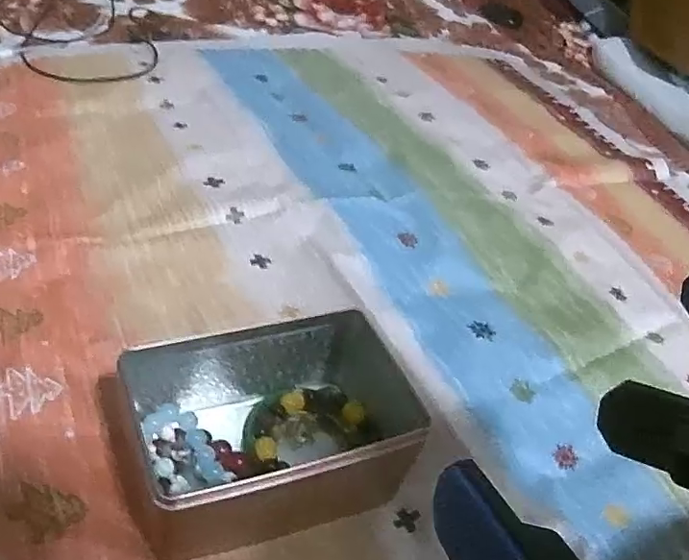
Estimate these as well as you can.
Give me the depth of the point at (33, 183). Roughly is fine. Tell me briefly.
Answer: 464mm.
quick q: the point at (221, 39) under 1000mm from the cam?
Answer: Yep
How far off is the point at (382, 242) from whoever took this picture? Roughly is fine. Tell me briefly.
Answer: The point at (382, 242) sits about 500mm away.
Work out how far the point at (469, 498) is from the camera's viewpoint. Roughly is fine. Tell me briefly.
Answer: 101mm, roughly.
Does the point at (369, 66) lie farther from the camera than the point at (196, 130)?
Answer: Yep
